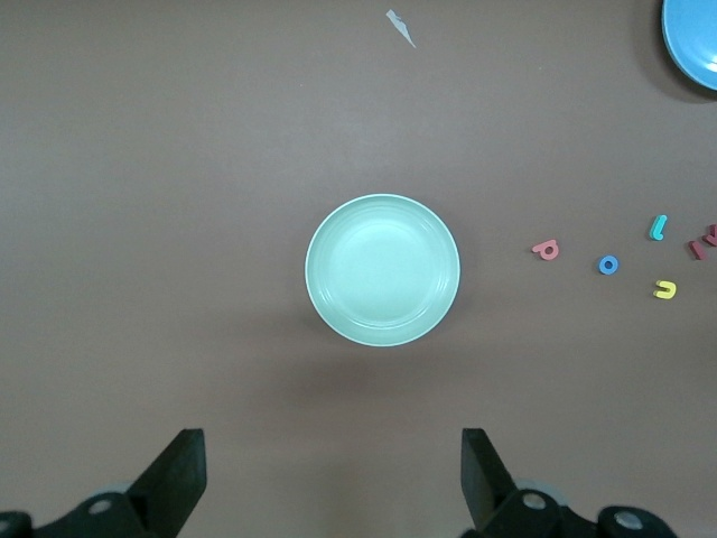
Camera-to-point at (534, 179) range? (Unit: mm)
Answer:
563 mm.
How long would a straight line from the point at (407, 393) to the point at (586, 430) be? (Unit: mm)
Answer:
263 mm.
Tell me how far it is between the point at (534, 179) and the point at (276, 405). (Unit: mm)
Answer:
464 mm.
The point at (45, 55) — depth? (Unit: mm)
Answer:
540 mm.
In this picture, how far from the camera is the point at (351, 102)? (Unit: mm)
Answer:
549 mm.
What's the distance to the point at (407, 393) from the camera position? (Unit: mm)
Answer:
606 mm.
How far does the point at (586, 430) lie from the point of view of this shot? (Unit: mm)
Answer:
614 mm.
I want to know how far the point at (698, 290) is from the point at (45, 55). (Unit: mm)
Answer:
906 mm.
